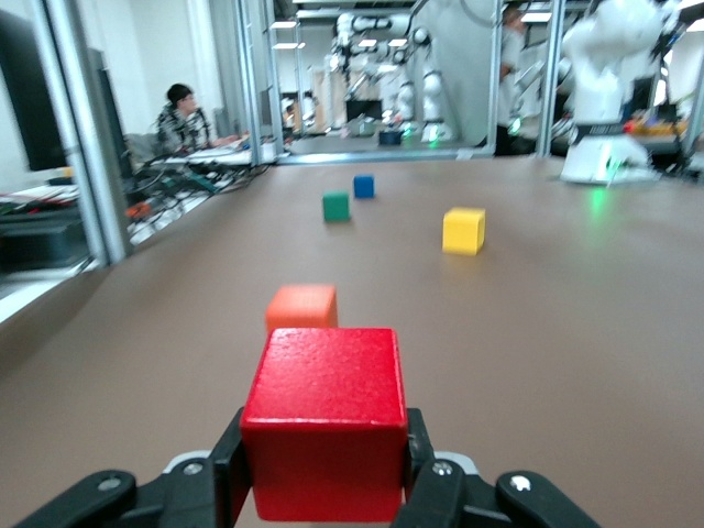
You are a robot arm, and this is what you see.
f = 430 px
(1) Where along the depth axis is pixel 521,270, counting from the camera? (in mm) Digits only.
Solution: 523
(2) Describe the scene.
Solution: A black gripper holds a block above a brown table with several other coloured blocks on it. White robot arms and metal frames stand in the background, and a person sits at a desk on the left.
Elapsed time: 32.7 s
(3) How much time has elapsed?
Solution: The elapsed time is 32.7 seconds.
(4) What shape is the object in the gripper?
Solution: It is a cube.
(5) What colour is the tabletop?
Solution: The tabletop is brown.
